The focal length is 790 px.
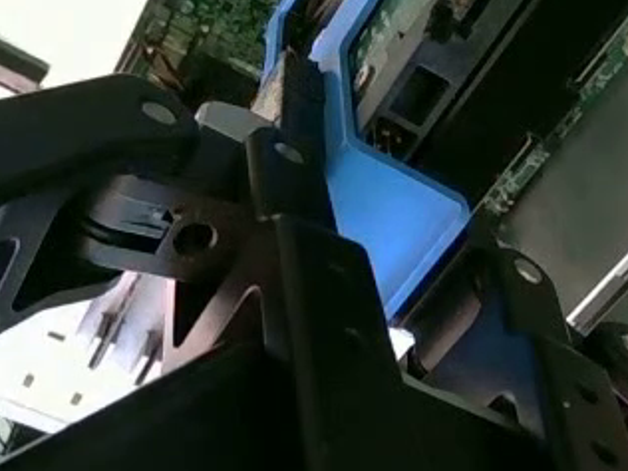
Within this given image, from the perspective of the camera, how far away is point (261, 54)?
454 mm

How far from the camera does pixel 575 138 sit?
0.477m

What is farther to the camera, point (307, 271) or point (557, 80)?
point (557, 80)

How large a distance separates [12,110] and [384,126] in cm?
6.4

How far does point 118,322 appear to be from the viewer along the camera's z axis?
1.858 feet

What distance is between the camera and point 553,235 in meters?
0.436

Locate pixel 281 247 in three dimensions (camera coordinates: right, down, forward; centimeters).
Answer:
(-0.4, 0.1, 9.1)

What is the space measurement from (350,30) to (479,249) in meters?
0.054

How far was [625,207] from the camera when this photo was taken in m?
0.375

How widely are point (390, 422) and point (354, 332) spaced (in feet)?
0.038

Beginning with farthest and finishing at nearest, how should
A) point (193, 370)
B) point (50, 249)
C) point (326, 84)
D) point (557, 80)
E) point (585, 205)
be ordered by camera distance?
point (585, 205)
point (326, 84)
point (557, 80)
point (50, 249)
point (193, 370)

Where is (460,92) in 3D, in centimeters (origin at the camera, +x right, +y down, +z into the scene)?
(2.5, -2.4, 13.1)

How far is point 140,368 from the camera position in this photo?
57.7cm

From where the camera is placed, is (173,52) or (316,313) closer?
(316,313)

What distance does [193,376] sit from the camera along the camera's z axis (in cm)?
7.9

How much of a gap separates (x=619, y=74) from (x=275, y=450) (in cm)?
44.8

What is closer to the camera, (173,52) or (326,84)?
(326,84)

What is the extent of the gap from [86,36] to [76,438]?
26.5cm

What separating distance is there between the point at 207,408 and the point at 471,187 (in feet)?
0.258

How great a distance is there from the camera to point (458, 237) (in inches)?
5.30

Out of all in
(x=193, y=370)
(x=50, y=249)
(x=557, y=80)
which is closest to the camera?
(x=193, y=370)

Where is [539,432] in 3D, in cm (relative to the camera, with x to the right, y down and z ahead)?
(2.6, 2.3, 9.2)

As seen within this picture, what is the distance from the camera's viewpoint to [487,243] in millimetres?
132
